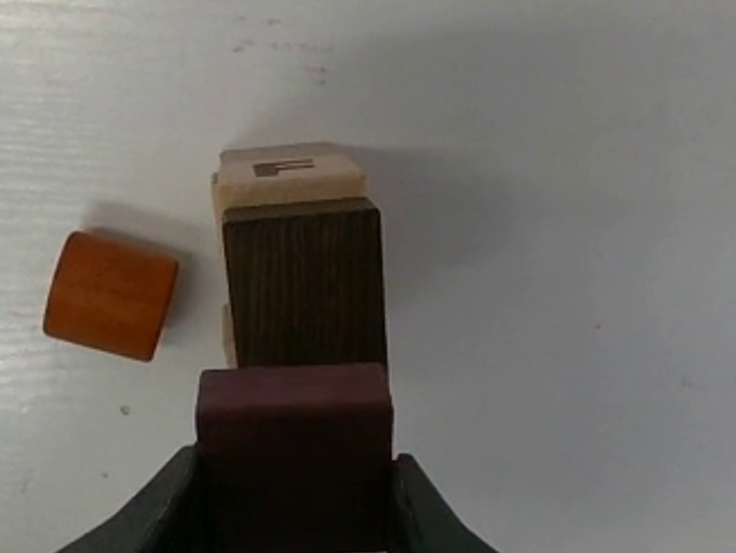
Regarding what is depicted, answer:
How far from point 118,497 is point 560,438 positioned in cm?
14.3

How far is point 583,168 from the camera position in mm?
266

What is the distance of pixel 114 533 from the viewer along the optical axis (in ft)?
0.321

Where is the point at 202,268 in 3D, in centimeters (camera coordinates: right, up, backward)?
(-4.8, 0.2, -25.6)

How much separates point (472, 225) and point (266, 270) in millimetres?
110

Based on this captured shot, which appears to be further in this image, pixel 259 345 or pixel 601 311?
pixel 601 311

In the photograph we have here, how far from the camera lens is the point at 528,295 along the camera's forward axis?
0.273 meters

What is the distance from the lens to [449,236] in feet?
0.868

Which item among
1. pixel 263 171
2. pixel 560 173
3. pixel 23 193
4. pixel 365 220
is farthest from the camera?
pixel 560 173

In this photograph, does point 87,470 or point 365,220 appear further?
point 87,470

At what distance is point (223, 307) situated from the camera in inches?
10.20

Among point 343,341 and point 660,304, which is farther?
point 660,304

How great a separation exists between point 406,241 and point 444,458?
73 mm

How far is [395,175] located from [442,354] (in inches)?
2.26

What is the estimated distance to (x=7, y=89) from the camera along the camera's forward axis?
0.235 m

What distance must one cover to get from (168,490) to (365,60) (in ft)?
0.530

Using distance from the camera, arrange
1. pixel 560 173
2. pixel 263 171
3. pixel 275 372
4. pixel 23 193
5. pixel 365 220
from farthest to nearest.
pixel 560 173 > pixel 23 193 > pixel 263 171 > pixel 365 220 > pixel 275 372

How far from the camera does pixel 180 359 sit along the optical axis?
10.28 inches

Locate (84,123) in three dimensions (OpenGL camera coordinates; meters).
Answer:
(-0.077, 0.041, -0.241)

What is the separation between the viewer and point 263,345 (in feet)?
0.559

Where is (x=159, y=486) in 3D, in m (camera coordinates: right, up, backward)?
(-0.028, -0.029, -0.118)

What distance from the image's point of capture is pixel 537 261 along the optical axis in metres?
0.271

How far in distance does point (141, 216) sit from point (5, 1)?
6.4 cm
